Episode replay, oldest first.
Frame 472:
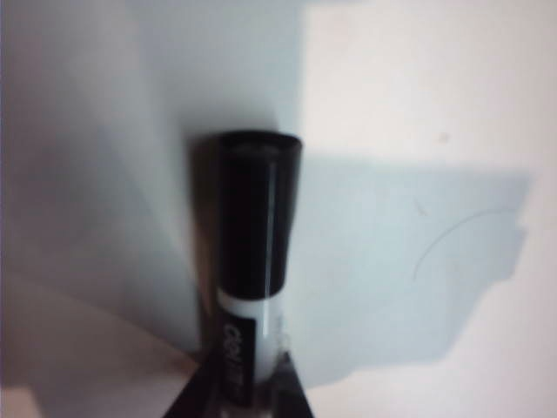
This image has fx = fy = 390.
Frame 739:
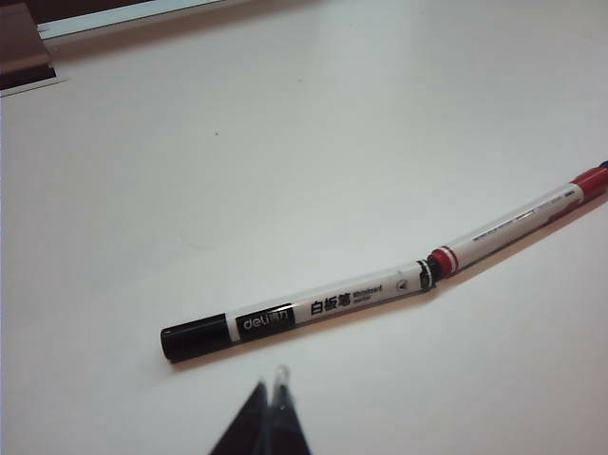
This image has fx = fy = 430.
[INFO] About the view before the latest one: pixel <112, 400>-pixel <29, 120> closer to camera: pixel <29, 120>
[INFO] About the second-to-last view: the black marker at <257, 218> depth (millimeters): 71
